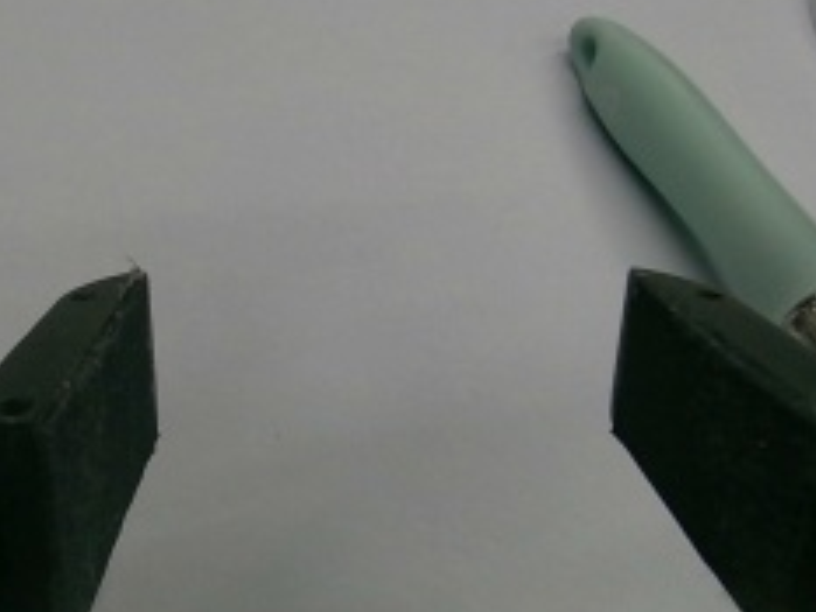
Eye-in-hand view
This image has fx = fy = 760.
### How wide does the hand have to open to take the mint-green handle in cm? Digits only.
2.2

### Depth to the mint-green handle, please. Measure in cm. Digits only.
16.4

